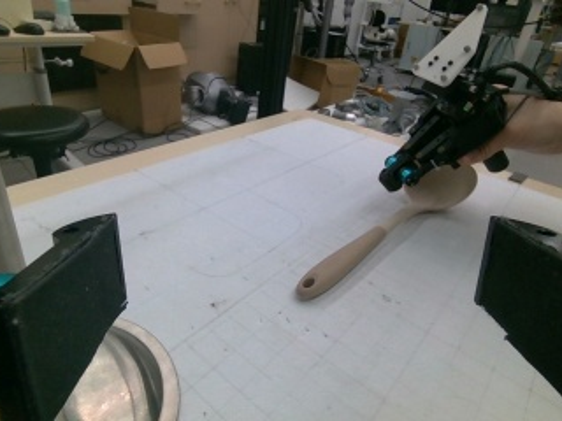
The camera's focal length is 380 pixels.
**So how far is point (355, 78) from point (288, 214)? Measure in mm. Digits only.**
2865

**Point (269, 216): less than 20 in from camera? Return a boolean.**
True

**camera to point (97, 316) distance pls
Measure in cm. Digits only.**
7.9

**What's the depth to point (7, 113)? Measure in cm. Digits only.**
115.8

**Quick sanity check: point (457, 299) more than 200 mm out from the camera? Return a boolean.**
True

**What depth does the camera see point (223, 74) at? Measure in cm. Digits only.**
327.4

